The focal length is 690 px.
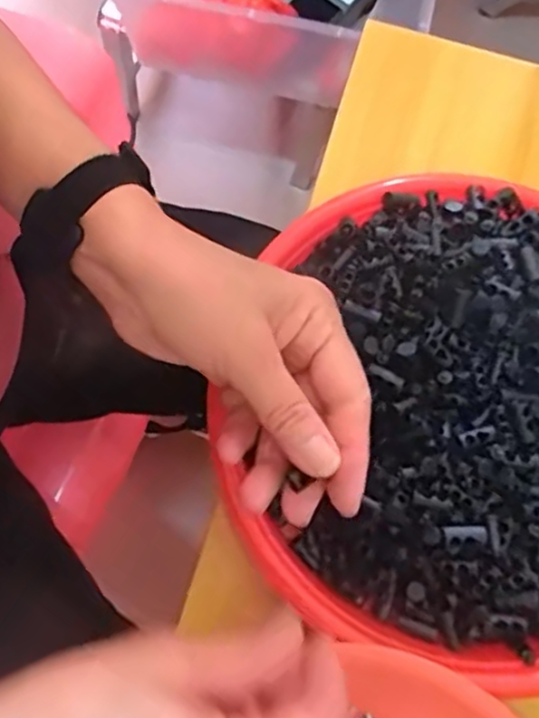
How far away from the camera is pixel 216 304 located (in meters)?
0.26

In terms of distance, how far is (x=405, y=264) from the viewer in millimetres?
348

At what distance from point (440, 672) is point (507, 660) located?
0.03 metres

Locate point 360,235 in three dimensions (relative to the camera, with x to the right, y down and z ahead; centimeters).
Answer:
(4.4, -6.4, 35.5)

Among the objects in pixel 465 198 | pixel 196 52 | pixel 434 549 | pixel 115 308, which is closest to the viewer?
pixel 115 308

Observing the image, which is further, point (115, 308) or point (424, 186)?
point (424, 186)

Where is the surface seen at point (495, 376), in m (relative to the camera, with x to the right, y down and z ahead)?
(0.103, 0.006, 0.343)

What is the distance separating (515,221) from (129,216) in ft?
0.66

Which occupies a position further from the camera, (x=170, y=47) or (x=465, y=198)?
(x=170, y=47)

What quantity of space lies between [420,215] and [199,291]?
156mm

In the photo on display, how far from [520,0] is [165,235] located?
1.15 metres

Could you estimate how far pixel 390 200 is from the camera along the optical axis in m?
0.36

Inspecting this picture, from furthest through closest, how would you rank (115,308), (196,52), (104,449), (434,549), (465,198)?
(196,52)
(104,449)
(465,198)
(434,549)
(115,308)

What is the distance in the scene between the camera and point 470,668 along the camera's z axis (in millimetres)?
329

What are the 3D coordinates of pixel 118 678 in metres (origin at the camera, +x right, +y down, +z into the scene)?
(-0.050, 0.102, 0.226)

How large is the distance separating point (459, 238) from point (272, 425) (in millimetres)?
151

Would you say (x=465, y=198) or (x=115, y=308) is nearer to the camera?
(x=115, y=308)

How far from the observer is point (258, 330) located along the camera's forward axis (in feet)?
0.88

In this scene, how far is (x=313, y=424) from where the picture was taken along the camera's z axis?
0.907 ft

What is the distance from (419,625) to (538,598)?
52mm

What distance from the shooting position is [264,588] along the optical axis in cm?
32.4

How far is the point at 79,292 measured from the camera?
0.32 meters

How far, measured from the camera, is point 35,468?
52.6 cm
